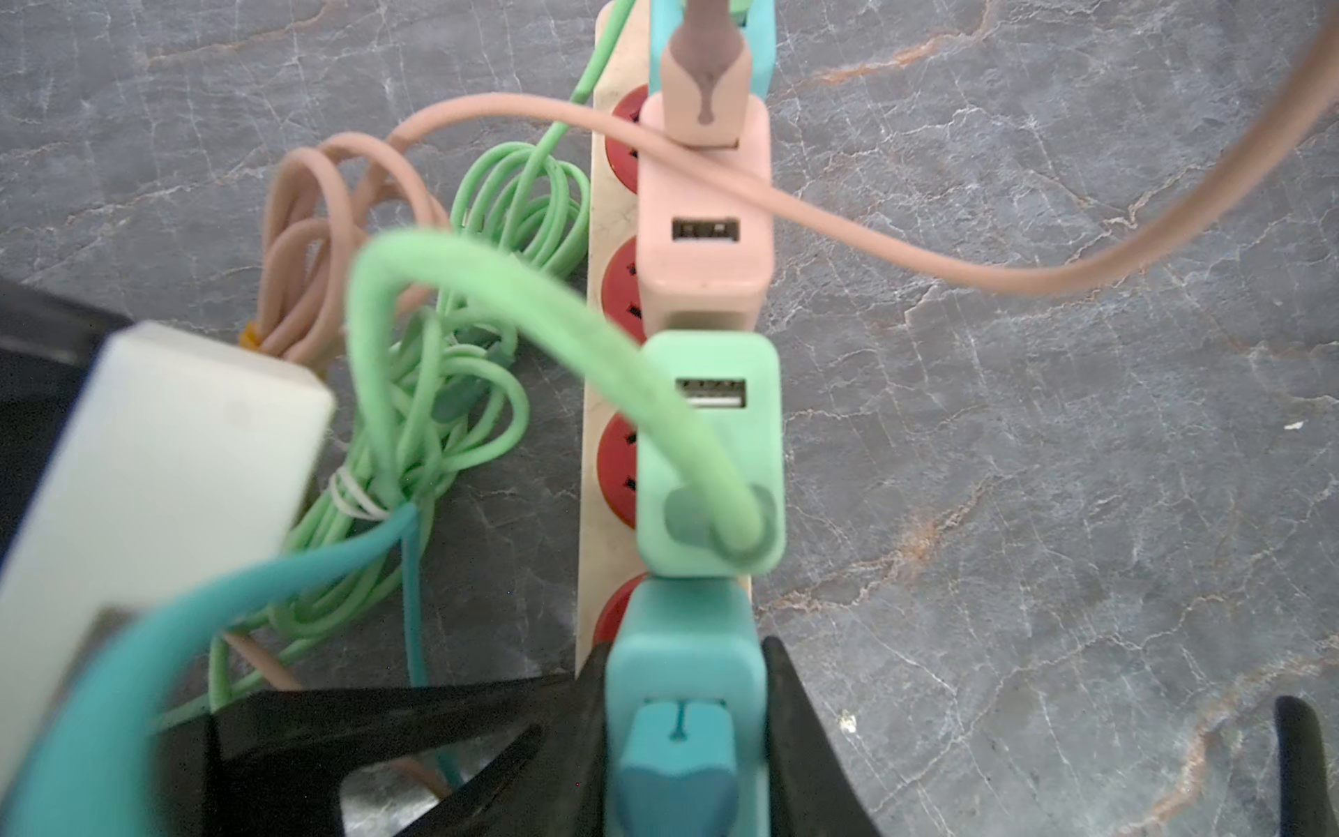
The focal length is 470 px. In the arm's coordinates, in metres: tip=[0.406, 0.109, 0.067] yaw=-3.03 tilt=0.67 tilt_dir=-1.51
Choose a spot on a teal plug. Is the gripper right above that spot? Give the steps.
Teal plug: at (676, 780)
Where the gripper would land: (682, 674)
Offset right in the image ≈ -0.002 m
Offset up in the image ≈ -0.002 m
Image right, in the arm's axes = (cos(yaw), sin(yaw)) = (cos(-3.03), sin(-3.03)) = (-0.994, -0.111)
Image up, in the arm's axes = (-sin(yaw), cos(yaw)) = (0.111, -0.994)
Move = offset right * image right + offset up * image up = -0.002 * (-0.994, -0.111) + (-0.002) * (0.111, -0.994) = (0.002, 0.002) m
New position = tip + move = (0.406, 0.109) + (0.002, 0.002) = (0.408, 0.111) m
Distance to move = sqrt(0.002^2 + 0.002^2) = 0.003 m
Lined up (within 0.02 m)? 0.003 < 0.02, so yes
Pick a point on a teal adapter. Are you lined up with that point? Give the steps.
Teal adapter: at (685, 669)
Where the gripper would land: (682, 674)
Offset right in the image ≈ -0.001 m
Offset up in the image ≈ 0.008 m
Image right, in the arm's axes = (cos(yaw), sin(yaw)) = (cos(-3.03), sin(-3.03)) = (-0.994, -0.111)
Image up, in the arm's axes = (-sin(yaw), cos(yaw)) = (0.111, -0.994)
Move = offset right * image right + offset up * image up = -0.001 * (-0.994, -0.111) + 0.008 * (0.111, -0.994) = (0.002, -0.008) m
New position = tip + move = (0.406, 0.109) + (0.002, -0.008) = (0.408, 0.101) m
Distance to move = sqrt(0.002^2 + (-0.008)^2) = 0.008 m
Lined up (within 0.02 m)? 0.008 < 0.02, so yes
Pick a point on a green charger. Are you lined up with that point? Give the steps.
Green charger: at (722, 367)
Where the gripper would land: (682, 674)
Offset right in the image ≈ 0.005 m
Offset up in the image ≈ 0.053 m
Image right, in the arm's axes = (cos(yaw), sin(yaw)) = (cos(-3.03), sin(-3.03)) = (-0.994, -0.111)
Image up, in the arm's axes = (-sin(yaw), cos(yaw)) = (0.111, -0.994)
Move = offset right * image right + offset up * image up = 0.005 * (-0.994, -0.111) + 0.053 * (0.111, -0.994) = (0.001, -0.053) m
New position = tip + move = (0.406, 0.109) + (0.001, -0.053) = (0.407, 0.056) m
Distance to move = sqrt(0.001^2 + (-0.053)^2) = 0.053 m
Lined up (within 0.02 m)? 0.053 >= 0.02, so no
